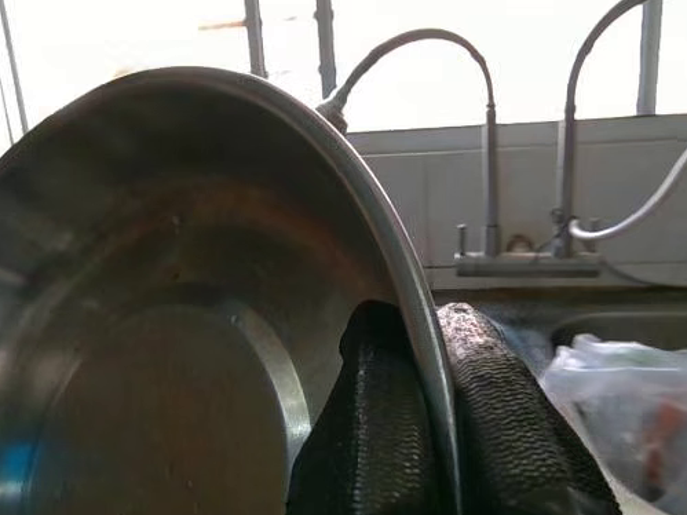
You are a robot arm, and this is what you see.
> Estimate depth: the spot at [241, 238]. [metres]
0.15 m
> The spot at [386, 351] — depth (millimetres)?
75 mm
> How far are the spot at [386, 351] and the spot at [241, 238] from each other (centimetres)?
9 cm
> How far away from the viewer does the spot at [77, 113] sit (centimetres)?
14 cm
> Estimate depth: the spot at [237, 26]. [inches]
34 in
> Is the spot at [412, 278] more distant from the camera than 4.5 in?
No
